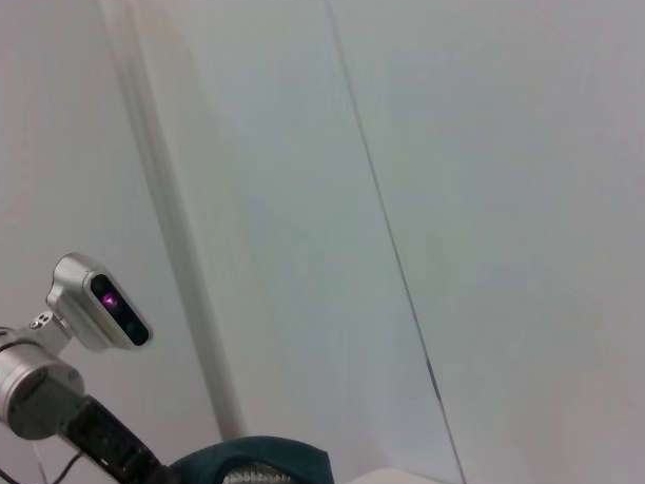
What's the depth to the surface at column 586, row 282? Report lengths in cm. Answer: 45.9cm.
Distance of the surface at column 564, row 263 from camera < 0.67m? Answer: Yes.
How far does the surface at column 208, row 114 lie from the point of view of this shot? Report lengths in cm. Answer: 96.8cm.
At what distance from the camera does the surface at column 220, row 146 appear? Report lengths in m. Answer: 0.959m.
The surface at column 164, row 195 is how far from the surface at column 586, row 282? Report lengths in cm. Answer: 97.1cm.
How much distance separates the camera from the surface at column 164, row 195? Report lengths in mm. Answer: 1281mm.
